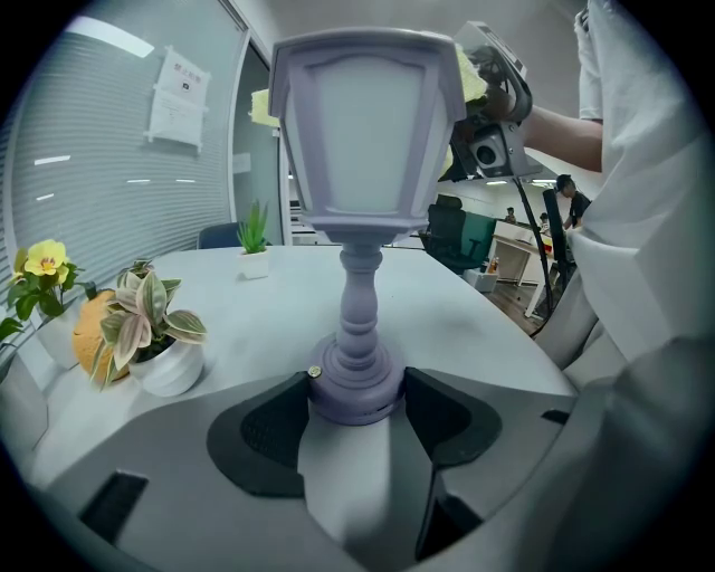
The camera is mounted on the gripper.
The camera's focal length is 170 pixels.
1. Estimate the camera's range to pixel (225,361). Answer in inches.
4.6
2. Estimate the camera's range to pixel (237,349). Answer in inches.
5.2
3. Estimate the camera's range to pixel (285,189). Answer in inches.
65.3
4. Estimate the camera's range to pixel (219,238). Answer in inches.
26.5
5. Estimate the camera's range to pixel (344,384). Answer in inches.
3.5
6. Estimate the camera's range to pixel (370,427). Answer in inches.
3.4
